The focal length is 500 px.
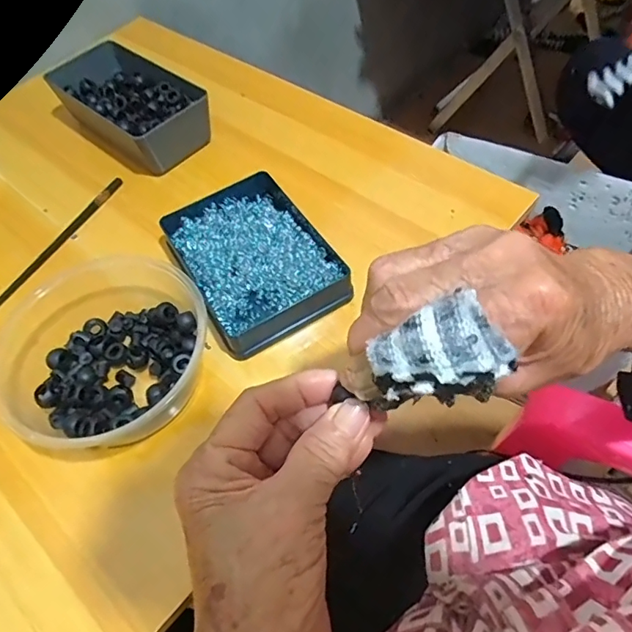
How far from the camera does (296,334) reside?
38.2 centimetres

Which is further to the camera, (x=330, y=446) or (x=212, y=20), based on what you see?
(x=212, y=20)

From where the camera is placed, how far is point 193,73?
1.968ft

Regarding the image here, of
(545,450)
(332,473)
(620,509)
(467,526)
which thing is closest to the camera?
(332,473)

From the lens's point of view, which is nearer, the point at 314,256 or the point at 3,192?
the point at 314,256

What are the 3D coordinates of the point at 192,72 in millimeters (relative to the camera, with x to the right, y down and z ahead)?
(-149, -294, 601)

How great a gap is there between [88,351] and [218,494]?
23.1 centimetres

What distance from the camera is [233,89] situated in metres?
0.58

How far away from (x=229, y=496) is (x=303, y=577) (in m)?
0.04

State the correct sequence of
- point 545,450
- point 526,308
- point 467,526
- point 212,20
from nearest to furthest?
point 526,308 → point 467,526 → point 545,450 → point 212,20

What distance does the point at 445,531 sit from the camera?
286 mm

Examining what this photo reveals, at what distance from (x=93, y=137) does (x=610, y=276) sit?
52.9cm

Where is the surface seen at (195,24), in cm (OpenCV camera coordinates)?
(-18.0, -43.6, 74.2)

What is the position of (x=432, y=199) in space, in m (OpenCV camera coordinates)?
(0.107, -0.106, 0.455)

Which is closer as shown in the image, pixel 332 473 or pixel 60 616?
pixel 332 473

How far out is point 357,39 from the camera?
3.459 feet

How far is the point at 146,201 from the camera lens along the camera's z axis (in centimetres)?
48.6

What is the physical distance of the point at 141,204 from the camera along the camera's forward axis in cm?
48.6

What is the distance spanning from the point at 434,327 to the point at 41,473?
29.9cm

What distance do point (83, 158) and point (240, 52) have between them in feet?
1.33

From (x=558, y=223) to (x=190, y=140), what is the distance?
1.798ft

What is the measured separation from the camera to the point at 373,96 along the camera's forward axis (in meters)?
1.18

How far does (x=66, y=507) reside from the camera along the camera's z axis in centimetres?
32.6
